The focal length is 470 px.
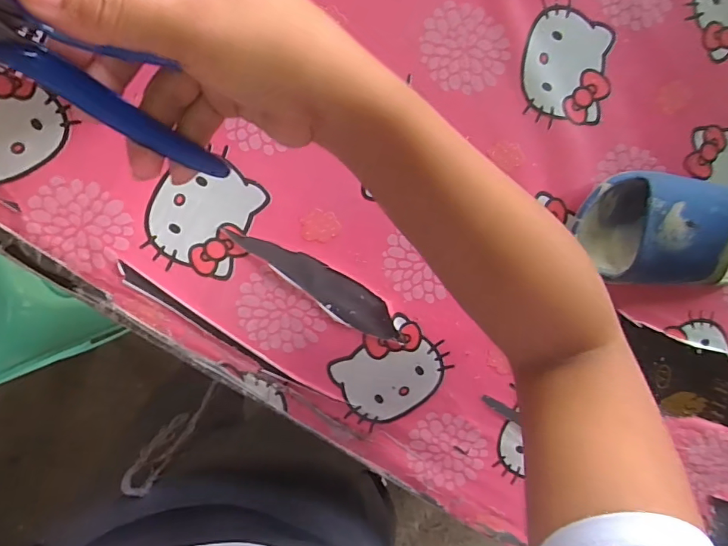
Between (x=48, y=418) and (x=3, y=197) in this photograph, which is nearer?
(x=3, y=197)

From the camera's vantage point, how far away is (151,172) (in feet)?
0.697

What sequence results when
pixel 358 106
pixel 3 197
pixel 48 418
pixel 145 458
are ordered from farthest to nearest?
1. pixel 48 418
2. pixel 145 458
3. pixel 3 197
4. pixel 358 106

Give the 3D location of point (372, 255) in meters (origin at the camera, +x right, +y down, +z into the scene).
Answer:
(0.006, -0.013, 0.357)

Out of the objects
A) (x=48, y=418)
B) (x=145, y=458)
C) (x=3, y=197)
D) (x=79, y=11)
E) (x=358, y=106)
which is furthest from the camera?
(x=48, y=418)

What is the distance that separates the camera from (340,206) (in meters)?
0.347

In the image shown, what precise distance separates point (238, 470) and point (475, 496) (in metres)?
0.208

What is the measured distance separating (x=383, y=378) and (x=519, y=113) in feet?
0.749

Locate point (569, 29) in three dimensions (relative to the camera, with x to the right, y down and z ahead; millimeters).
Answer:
(156, -184, 351)

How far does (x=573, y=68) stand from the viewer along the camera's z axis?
0.355 m

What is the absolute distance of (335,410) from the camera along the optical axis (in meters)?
0.363

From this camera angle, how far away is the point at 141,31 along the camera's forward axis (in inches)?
6.33

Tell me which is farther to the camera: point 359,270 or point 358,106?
point 359,270

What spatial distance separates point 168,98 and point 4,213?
193 mm

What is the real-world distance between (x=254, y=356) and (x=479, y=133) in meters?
0.238

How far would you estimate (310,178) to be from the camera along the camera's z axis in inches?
13.47

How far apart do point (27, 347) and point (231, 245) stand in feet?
1.559

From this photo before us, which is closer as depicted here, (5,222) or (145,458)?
(5,222)

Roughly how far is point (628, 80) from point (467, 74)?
13.1cm

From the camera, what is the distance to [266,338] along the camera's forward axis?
0.352 m

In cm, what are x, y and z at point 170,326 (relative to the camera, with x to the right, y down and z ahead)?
(-13.9, 3.8, 34.2)

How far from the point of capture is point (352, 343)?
360 millimetres

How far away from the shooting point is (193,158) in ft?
0.717
